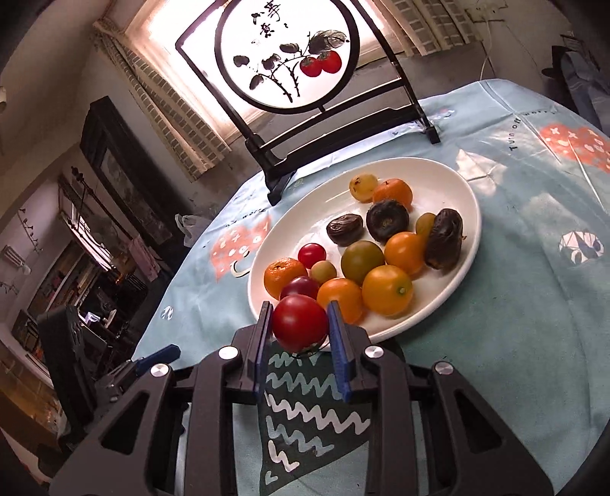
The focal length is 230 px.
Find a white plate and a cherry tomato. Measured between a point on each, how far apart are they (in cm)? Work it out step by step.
White plate: at (437, 186), depth ≈ 22.0 cm
Cherry tomato: at (299, 322), depth ≈ 11.1 cm
Gap across the image ≈ 18.2 cm
Depth gap = 22.0 - 11.1 = 10.9 cm
Distance = √(gap across the image² + depth gap²) = √(18.2² + 10.9²) = 21.2 cm
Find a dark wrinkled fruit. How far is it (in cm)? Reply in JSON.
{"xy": [443, 245], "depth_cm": 13.9}
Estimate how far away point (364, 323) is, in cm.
17.4
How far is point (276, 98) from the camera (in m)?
0.410
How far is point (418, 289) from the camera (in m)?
0.169
